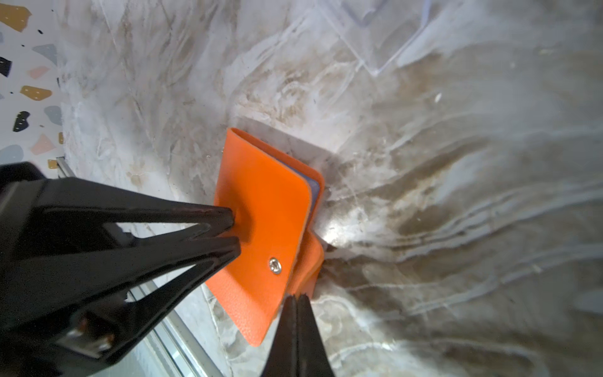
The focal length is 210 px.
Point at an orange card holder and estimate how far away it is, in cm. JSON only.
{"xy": [271, 189], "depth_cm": 10.9}
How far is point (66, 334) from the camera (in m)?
0.08
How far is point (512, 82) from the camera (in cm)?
6.7
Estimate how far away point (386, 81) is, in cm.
8.8
